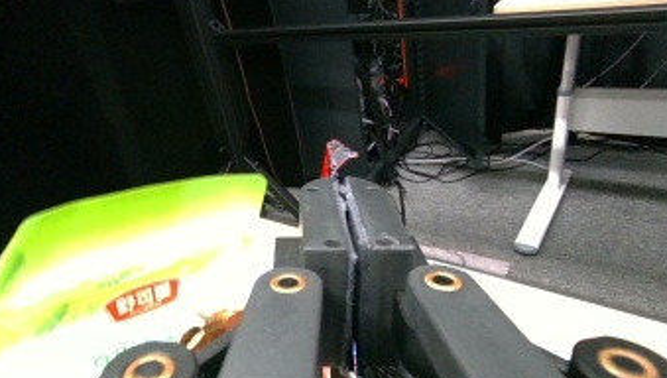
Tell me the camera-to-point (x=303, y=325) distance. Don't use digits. six centimetres
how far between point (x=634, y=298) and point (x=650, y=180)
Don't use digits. sixty-three centimetres
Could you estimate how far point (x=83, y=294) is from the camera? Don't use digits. twenty centimetres
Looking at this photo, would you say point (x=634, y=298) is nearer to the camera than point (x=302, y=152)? yes
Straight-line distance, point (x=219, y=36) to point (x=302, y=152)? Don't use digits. sixty-one centimetres
